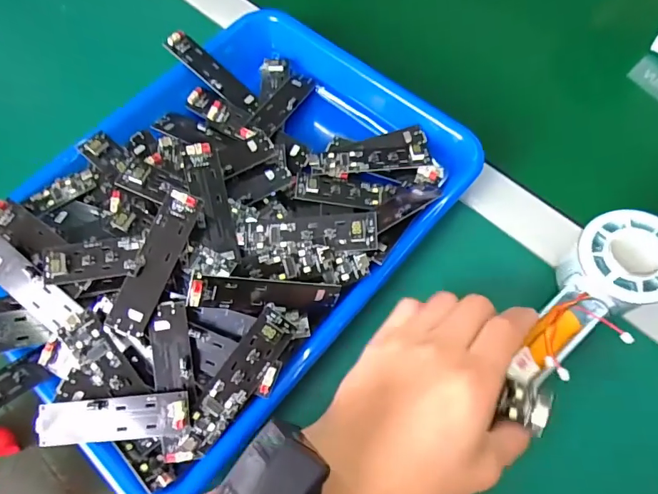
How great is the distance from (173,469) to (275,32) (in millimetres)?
349

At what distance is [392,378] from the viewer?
0.803 ft

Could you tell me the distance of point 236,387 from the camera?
0.264m

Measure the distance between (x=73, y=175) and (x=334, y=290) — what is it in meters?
0.208

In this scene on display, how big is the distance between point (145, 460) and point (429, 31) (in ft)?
3.558

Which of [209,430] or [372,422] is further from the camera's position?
[209,430]

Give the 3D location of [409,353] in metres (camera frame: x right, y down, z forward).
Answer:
(0.044, 0.059, 0.248)

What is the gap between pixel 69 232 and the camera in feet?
0.986

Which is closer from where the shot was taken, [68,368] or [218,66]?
[68,368]

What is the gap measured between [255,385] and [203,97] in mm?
250

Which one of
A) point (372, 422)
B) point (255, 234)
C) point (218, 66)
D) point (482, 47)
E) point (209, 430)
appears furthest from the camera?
point (482, 47)

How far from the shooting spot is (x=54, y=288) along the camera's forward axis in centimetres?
27.9

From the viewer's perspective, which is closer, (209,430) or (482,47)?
(209,430)

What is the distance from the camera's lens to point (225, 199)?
11.82 inches

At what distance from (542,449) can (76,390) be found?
0.301 meters

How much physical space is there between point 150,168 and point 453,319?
213 millimetres

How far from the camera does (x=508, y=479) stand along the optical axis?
0.996 feet

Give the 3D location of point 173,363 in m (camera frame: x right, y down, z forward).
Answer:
(-0.092, 0.069, 0.267)

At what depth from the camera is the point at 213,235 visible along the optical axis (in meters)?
0.287

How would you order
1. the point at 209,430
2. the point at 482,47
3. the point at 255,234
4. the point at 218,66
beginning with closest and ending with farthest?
the point at 209,430 → the point at 255,234 → the point at 218,66 → the point at 482,47

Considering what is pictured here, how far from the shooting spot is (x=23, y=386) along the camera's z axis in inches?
10.54

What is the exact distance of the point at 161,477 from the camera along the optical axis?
261mm

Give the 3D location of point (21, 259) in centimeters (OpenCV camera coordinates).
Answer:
(-19.2, 0.8, 28.2)
